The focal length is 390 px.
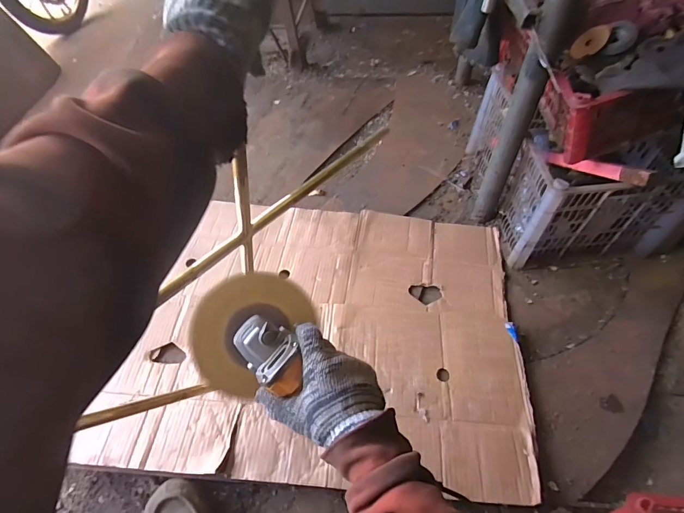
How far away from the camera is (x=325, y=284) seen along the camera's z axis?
839 millimetres

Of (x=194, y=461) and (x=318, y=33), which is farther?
(x=318, y=33)

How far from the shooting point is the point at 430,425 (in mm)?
666

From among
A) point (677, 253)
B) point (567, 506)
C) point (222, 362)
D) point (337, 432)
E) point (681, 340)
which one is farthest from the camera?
point (677, 253)

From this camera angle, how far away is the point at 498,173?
0.799 metres

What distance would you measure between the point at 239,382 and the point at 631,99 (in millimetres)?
700

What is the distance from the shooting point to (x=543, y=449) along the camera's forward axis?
63.1 centimetres

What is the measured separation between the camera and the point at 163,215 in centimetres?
23.3

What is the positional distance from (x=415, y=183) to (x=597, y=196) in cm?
41.3

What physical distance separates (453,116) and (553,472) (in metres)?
0.893

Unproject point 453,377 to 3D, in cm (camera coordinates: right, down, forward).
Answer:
(20.5, 22.3, 71.6)

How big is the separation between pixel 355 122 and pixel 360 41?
17.65 inches

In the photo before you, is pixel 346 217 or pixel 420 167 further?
pixel 420 167

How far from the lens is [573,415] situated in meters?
0.673

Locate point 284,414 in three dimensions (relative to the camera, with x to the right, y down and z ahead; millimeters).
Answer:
(-64, 176, 435)

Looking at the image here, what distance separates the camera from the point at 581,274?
2.730 feet

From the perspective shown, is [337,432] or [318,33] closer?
[337,432]

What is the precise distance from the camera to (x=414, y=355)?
73.0 centimetres

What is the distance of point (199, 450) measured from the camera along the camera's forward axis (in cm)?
65.1

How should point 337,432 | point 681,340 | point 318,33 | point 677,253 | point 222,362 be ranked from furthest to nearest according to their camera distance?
point 318,33
point 677,253
point 681,340
point 222,362
point 337,432

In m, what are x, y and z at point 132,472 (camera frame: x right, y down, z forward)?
(-0.345, 0.356, 0.639)

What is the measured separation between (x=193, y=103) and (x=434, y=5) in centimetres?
143.9

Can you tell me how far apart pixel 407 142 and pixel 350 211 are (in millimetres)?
289
